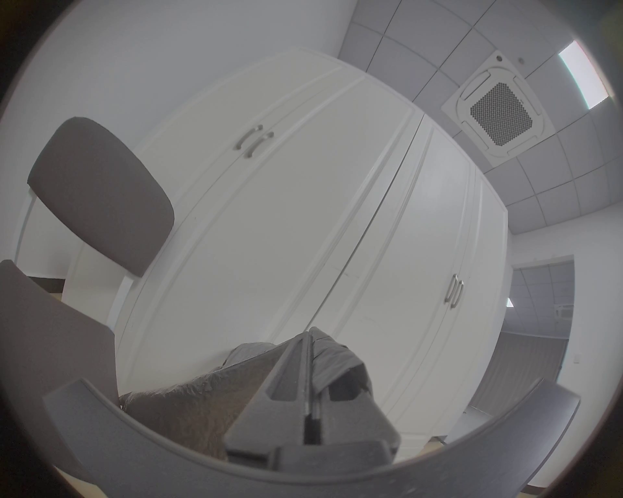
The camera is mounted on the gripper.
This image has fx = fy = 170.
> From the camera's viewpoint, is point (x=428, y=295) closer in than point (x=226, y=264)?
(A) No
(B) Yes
A
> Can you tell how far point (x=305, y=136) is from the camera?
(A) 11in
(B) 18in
B
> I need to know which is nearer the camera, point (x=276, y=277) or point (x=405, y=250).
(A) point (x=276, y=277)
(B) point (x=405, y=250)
A
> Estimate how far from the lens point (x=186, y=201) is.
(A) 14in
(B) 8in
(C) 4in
A
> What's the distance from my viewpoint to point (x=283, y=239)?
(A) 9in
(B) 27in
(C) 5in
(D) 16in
D
